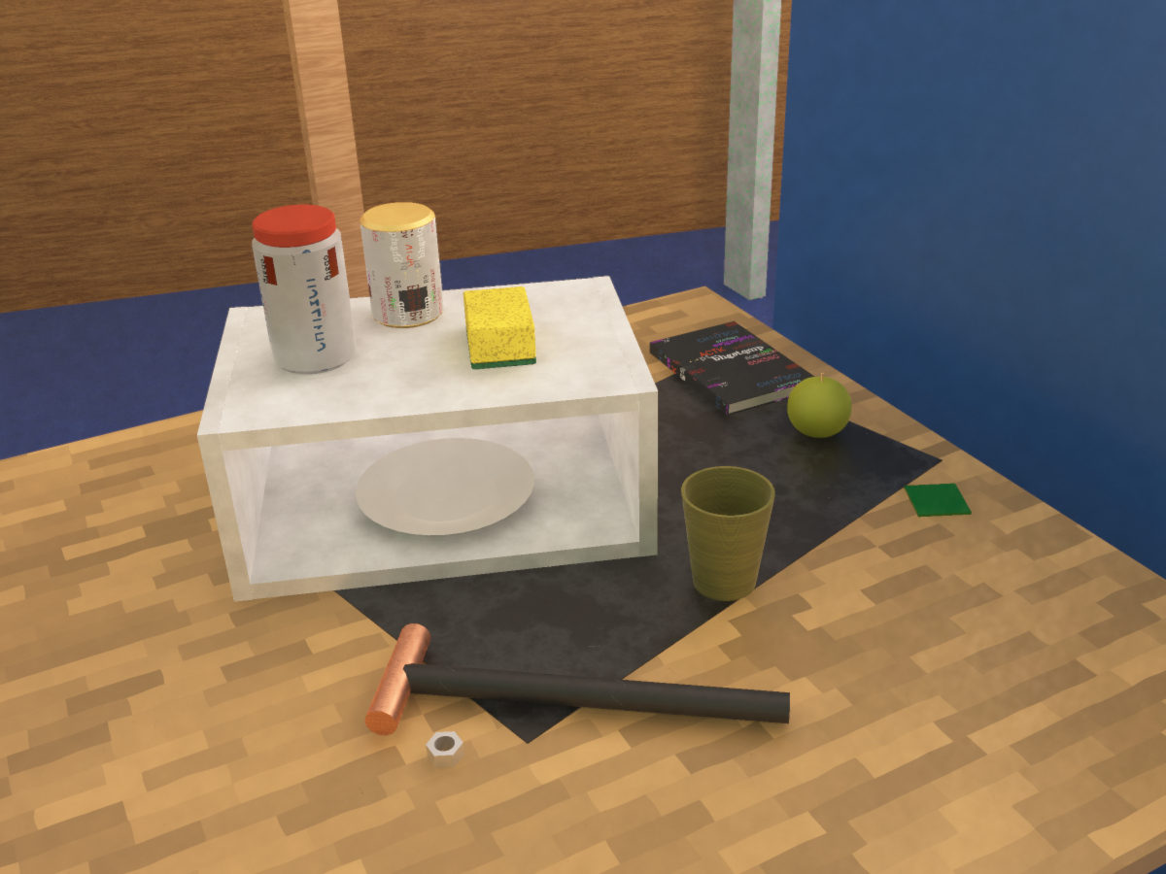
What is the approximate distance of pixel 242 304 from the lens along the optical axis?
13.126 feet

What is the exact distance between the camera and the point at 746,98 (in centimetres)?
362.9

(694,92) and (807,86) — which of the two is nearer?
(807,86)

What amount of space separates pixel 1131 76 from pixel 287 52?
3145mm

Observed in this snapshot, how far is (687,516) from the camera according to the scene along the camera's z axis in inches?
42.78

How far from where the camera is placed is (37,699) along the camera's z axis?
103.0 centimetres

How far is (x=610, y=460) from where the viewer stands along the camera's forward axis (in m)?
1.302

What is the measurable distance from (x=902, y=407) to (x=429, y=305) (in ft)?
2.370

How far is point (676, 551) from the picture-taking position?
3.893 feet

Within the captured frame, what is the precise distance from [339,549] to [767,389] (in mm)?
552

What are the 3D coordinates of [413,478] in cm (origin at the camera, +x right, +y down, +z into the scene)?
(-18.0, 4.4, 127.5)

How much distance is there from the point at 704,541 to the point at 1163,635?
1.351ft

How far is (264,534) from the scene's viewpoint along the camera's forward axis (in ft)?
3.936

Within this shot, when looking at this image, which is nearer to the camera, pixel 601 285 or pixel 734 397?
pixel 601 285

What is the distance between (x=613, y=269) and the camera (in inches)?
164.12

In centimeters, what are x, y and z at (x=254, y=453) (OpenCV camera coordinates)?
(-33.6, 1.6, 122.7)

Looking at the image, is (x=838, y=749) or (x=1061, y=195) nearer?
(x=838, y=749)
